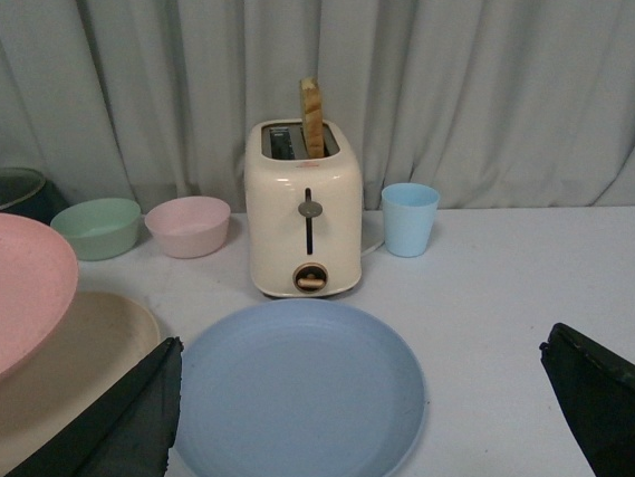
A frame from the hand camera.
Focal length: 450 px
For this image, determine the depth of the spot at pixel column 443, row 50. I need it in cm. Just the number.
57.2
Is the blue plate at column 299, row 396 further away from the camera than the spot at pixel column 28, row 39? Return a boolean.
false
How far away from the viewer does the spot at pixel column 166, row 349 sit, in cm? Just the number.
9.2
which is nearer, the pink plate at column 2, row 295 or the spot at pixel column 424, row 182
pink plate at column 2, row 295
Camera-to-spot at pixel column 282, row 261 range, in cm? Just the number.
49.3
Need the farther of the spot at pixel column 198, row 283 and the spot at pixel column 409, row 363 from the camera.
spot at pixel column 198, row 283
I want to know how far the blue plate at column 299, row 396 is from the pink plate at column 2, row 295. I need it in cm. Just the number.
28.4
